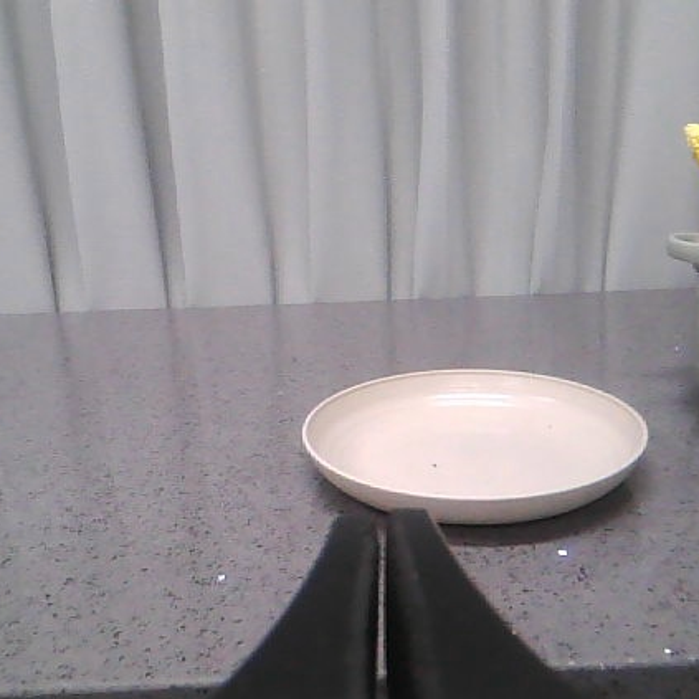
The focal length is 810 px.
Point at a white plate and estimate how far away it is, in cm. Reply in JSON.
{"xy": [465, 445], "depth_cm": 49.7}
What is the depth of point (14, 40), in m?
0.857
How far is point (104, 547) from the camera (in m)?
0.414
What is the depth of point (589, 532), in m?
0.407
